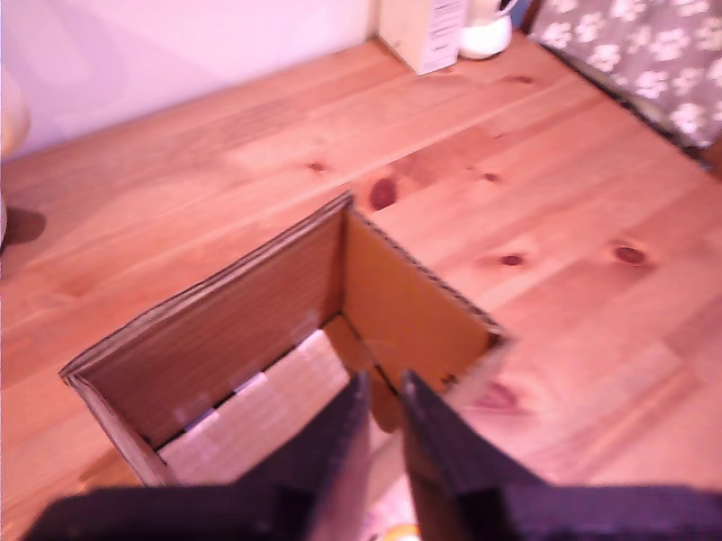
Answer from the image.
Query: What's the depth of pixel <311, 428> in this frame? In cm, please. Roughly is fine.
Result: Roughly 10 centimeters.
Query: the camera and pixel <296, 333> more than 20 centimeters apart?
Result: Yep.
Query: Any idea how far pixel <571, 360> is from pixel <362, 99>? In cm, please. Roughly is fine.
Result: Roughly 35 centimeters.
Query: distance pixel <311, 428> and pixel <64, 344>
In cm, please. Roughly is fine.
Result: Roughly 37 centimeters.
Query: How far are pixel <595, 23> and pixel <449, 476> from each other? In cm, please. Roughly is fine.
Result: Roughly 63 centimeters.
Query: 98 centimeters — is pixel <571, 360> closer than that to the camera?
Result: Yep.
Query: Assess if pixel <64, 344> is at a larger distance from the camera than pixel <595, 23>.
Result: Nope.
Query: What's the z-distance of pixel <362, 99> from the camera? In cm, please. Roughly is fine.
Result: Roughly 57 centimeters.
